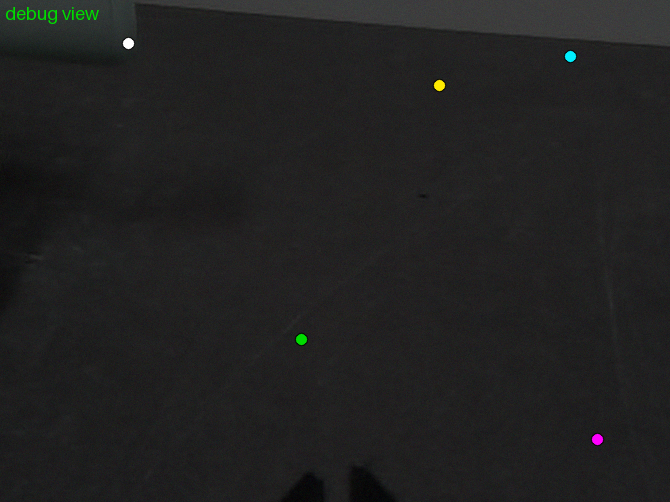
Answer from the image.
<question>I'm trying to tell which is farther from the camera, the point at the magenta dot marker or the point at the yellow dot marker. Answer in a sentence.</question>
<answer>Measured from the camera, the farther of the point at the magenta dot marker and the point at the yellow dot marker is the point at the yellow dot marker.</answer>
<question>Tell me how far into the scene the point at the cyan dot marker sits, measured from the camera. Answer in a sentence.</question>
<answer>The estimated depth of the point at the cyan dot marker from the camera is 0.679 metres.</answer>
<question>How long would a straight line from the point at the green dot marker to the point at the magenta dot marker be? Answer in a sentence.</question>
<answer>The real-world distance between the point at the green dot marker and the point at the magenta dot marker is approximately 0.117 metres.</answer>
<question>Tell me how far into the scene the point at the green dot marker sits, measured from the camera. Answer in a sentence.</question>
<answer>Relative to the camera, the point at the green dot marker sits at a depth of 0.343 metres.</answer>
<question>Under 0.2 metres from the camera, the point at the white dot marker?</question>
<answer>no</answer>
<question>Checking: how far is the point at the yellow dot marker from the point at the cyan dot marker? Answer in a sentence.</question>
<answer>The direct distance between the point at the yellow dot marker and the point at the cyan dot marker works out to 0.140 metres.</answer>
